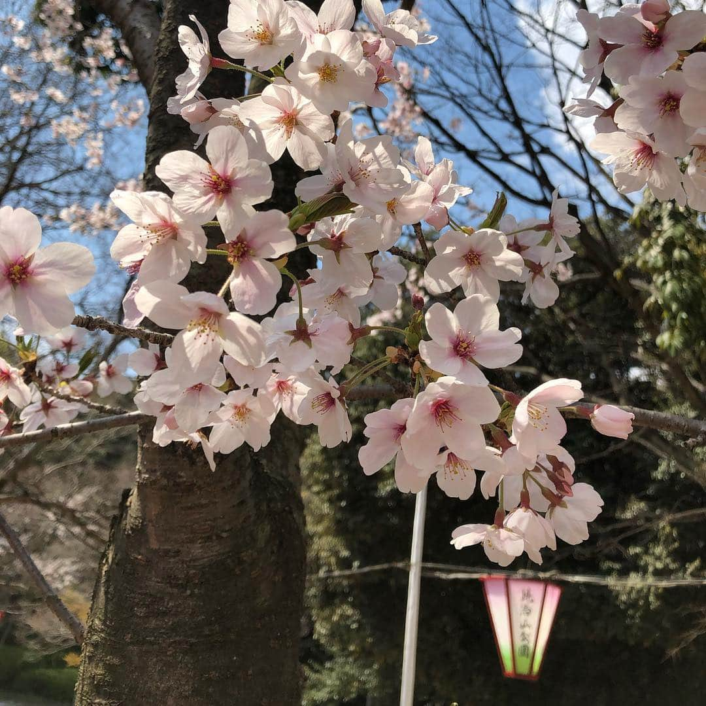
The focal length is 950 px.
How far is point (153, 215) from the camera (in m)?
0.256
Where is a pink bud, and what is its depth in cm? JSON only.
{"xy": [612, 421], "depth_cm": 28.6}
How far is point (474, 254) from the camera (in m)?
0.298
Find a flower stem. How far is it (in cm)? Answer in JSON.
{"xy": [298, 290], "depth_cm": 27.6}
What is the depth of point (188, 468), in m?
0.427
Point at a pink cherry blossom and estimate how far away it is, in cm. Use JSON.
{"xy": [201, 328], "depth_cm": 25.3}
